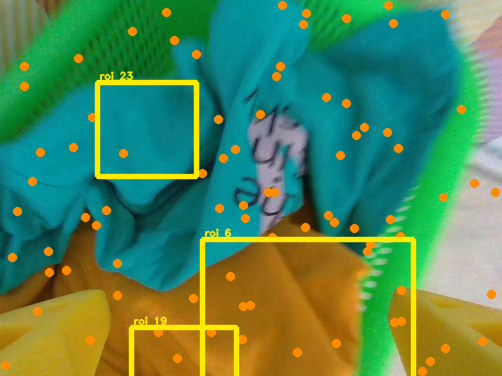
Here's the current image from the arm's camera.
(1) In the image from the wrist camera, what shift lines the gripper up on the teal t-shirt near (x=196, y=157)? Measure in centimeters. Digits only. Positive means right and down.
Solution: -2.6, -1.8
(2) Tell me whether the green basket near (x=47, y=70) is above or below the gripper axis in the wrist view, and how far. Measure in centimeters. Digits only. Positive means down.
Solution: -5.6
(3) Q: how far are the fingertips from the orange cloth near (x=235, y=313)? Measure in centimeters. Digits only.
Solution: 6.4
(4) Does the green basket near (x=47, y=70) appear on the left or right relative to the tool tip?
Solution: left
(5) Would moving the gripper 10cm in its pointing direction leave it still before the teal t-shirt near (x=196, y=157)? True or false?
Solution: false
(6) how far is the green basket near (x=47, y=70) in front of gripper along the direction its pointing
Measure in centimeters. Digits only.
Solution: 13.1
